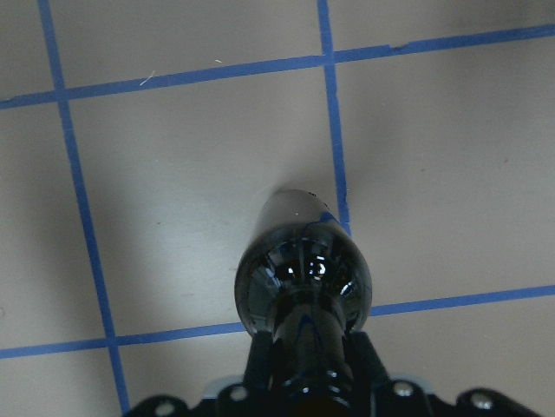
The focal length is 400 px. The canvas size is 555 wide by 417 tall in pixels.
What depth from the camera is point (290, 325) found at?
6.07 inches

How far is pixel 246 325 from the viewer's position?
202 millimetres

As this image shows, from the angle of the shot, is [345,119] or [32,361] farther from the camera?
[32,361]

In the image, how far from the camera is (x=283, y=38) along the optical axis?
13.76 inches

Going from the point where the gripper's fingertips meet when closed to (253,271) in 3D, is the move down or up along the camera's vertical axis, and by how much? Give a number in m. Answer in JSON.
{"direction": "up", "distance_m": 0.028}

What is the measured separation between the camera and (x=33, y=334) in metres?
0.397

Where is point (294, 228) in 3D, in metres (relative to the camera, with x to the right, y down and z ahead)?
(0.006, 0.011, 0.208)

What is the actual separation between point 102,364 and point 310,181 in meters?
0.277

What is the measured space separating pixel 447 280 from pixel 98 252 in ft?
1.099

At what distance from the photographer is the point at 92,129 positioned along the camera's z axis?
36.3 cm

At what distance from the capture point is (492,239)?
378 mm

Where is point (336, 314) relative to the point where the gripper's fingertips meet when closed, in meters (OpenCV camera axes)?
(0.013, -0.013, 0.013)

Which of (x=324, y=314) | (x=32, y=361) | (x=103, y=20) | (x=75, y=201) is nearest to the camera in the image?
(x=324, y=314)

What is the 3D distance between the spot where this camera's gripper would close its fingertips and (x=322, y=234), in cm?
6.4

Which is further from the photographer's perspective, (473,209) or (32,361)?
(32,361)

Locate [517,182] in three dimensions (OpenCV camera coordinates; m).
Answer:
(0.216, -0.022, 0.369)

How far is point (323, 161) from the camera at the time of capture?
36.7 centimetres

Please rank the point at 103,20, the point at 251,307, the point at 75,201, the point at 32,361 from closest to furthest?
the point at 251,307
the point at 103,20
the point at 75,201
the point at 32,361

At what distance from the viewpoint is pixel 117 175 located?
370 mm

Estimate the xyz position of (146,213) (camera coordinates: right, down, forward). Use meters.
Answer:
(-0.127, 0.007, 0.376)

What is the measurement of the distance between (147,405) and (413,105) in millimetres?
327

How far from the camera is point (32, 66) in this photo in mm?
355

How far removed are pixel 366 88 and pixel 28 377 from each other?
1.434 feet

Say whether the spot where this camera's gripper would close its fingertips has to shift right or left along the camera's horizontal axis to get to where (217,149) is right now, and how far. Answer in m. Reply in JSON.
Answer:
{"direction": "left", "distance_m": 0.070}

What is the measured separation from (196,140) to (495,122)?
10.66 inches

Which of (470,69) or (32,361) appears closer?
(470,69)
